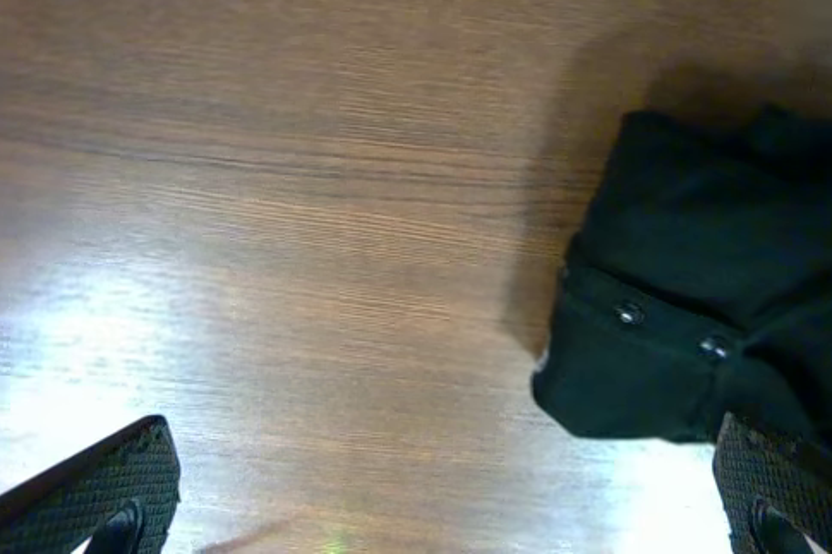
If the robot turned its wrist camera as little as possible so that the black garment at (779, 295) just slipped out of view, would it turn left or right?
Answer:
left
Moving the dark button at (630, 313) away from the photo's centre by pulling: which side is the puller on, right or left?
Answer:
right
